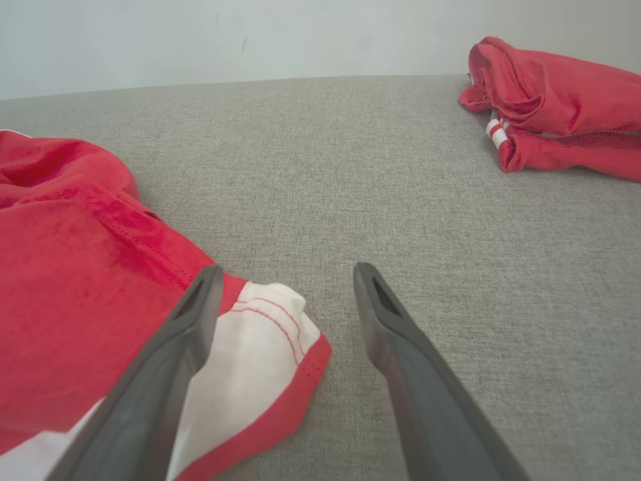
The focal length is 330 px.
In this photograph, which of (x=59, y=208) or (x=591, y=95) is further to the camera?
(x=591, y=95)

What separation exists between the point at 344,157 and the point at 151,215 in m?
0.131

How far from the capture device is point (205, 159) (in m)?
0.231

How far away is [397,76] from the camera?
1.171ft

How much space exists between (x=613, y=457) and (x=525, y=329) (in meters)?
0.051

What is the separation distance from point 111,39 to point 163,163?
435mm

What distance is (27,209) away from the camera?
129 millimetres

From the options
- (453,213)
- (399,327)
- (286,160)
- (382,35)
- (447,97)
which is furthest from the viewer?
(382,35)

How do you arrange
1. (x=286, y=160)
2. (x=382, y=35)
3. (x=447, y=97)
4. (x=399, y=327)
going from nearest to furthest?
(x=399, y=327), (x=286, y=160), (x=447, y=97), (x=382, y=35)

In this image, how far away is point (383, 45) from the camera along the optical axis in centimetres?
49.8

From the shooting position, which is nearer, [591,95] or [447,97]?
[591,95]

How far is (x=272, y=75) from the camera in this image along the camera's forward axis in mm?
532

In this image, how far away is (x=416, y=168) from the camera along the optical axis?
8.62 inches

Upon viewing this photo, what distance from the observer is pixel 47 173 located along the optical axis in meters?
0.198

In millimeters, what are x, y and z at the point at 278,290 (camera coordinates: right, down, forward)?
(-18, 21, 137)

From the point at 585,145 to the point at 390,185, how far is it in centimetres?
11.8

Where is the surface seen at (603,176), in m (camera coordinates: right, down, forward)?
(0.176, -0.040, 0.213)

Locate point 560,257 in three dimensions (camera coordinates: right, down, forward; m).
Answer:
(0.119, 0.009, 0.167)

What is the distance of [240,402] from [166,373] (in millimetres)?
45

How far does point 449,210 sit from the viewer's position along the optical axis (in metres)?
0.191

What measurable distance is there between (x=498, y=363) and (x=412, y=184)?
0.377 feet

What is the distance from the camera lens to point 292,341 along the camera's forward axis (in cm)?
11.9

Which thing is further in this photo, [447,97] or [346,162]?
[447,97]
